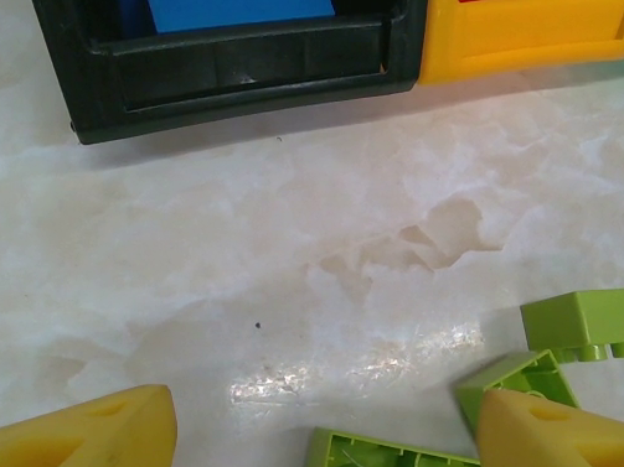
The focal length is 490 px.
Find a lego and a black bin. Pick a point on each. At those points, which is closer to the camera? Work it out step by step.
Lego: pixel (574, 323), depth ≈ 17.2 cm
Black bin: pixel (125, 88), depth ≈ 14.4 cm
Compare the depths: 14.4 < 17.2
Closer to the camera: black bin
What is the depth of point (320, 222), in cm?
18.9
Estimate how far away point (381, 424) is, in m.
0.172
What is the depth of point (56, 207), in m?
0.166
